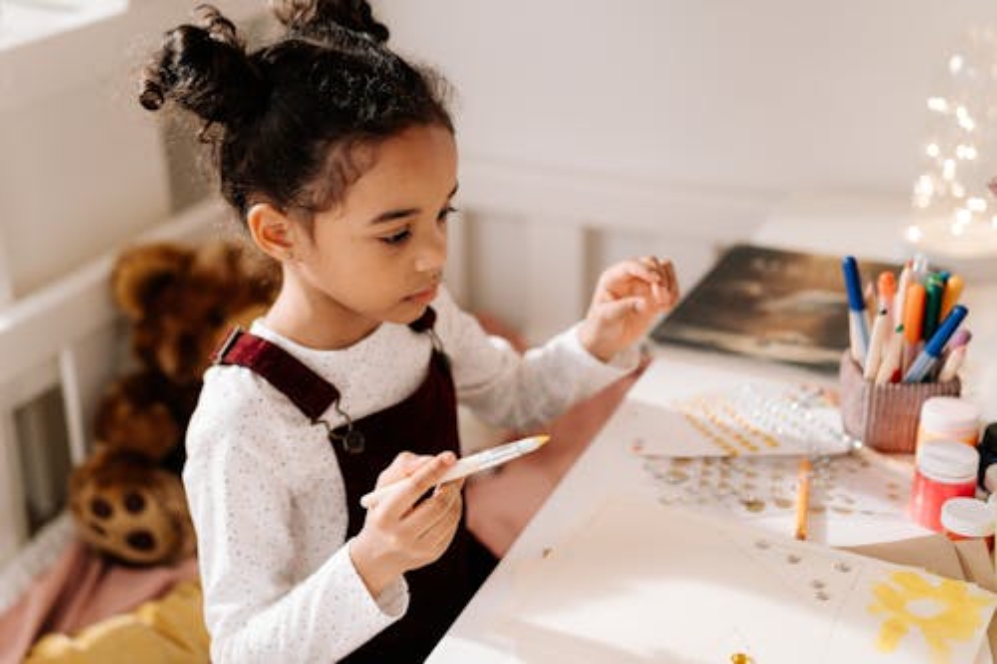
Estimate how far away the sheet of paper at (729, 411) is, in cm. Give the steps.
Edges: (630, 438), (853, 439)
Physical size ≈ 18.8 cm
Size in the image = √((853 - 630)² + (439 - 438)²) = 223 px
Focal length ≈ 1290 px
Distance = focal length · physical size / size in the image = 1290 · 18.8 / 223 = 108.8 cm
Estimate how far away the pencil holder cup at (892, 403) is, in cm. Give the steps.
Edges: (839, 367), (959, 395)
Physical size ≈ 9.7 cm
Size in the image = √((959 - 839)² + (395 - 367)²) = 123 px
Distance = focal length · physical size / size in the image = 1290 · 9.7 / 123 = 101.7 cm
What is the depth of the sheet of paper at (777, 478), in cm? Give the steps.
Edges: (649, 483), (911, 483)
Physical size ≈ 20.0 cm
Size in the image = 911 - 649 = 262 px
Distance = focal length · physical size / size in the image = 1290 · 20.0 / 262 = 98.5 cm
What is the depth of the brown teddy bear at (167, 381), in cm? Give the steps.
Edges: (224, 240), (122, 563)
Physical size ≈ 39.9 cm
Size in the image = √((224 - 122)² + (563 - 240)²) = 339 px
Distance = focal length · physical size / size in the image = 1290 · 39.9 / 339 = 151.8 cm
